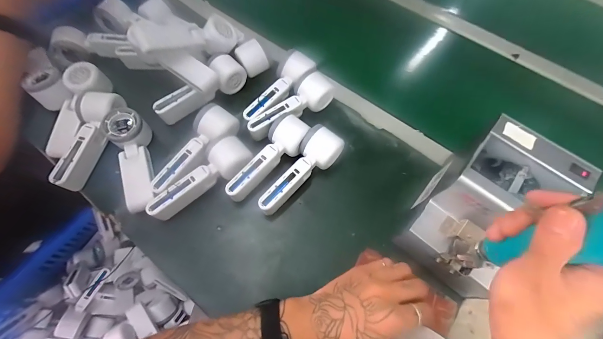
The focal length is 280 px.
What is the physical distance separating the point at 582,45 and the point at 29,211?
147.6 centimetres

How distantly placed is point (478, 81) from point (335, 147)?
0.63 meters

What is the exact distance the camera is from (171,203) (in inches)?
15.41

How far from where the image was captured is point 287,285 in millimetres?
392

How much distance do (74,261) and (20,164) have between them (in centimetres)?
33.6

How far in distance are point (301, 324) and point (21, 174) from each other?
56.7 centimetres

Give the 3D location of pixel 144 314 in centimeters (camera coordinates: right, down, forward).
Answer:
(-38.1, 35.4, 67.1)

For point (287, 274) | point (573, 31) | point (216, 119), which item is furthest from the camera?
point (573, 31)

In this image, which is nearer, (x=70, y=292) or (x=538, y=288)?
(x=538, y=288)

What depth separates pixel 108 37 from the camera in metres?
0.50

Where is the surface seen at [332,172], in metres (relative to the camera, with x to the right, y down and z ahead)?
(0.052, 0.004, 0.464)

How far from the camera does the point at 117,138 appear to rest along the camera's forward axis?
0.41 metres

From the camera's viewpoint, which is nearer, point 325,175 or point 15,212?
point 325,175

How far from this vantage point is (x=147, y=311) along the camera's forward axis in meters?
0.68

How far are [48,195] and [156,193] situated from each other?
1.356ft

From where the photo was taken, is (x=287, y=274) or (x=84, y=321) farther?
(x=84, y=321)

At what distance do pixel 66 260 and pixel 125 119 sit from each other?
580mm

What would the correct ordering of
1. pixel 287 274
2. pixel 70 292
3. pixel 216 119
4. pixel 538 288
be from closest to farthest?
pixel 538 288 → pixel 287 274 → pixel 216 119 → pixel 70 292

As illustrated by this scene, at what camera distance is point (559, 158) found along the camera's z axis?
0.32m

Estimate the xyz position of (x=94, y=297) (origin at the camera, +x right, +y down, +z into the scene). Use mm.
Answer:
(-504, 312, 672)

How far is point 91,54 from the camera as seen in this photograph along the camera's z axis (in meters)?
0.51

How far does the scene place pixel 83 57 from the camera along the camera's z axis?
505 mm

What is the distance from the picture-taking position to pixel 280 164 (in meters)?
0.46
